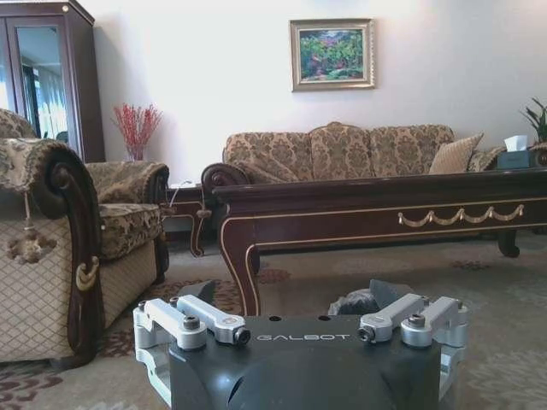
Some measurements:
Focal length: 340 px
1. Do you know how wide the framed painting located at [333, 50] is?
0.774 meters
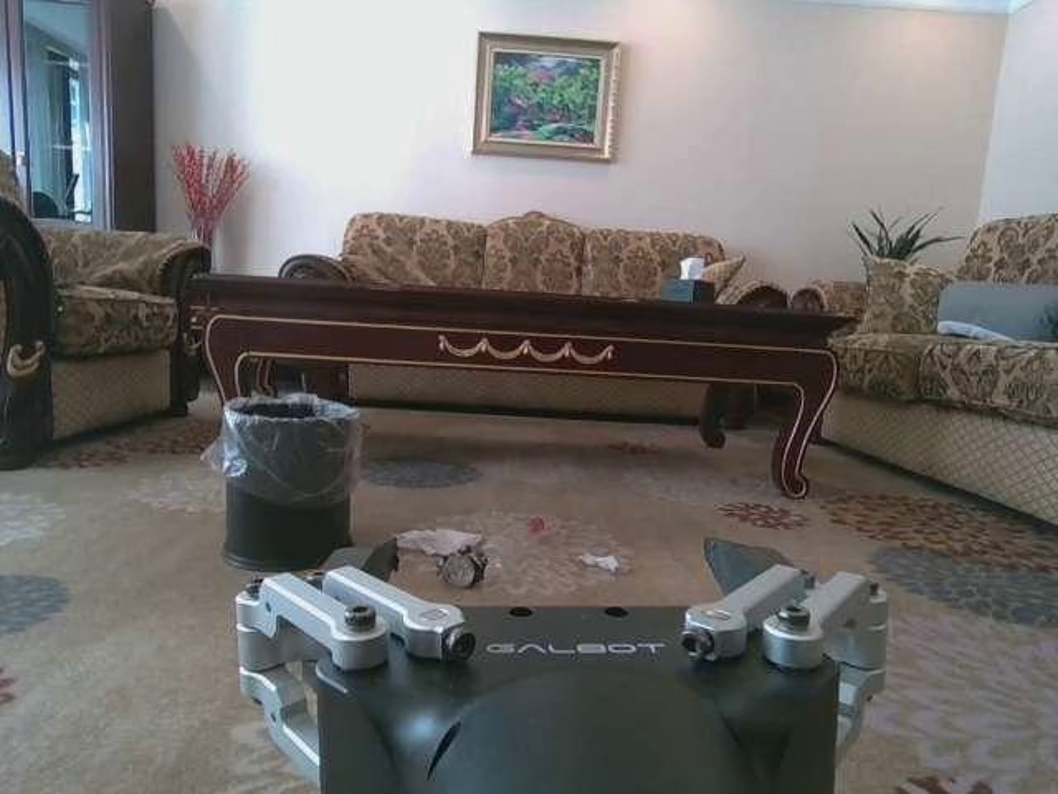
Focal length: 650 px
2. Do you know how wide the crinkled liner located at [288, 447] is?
0.233 meters
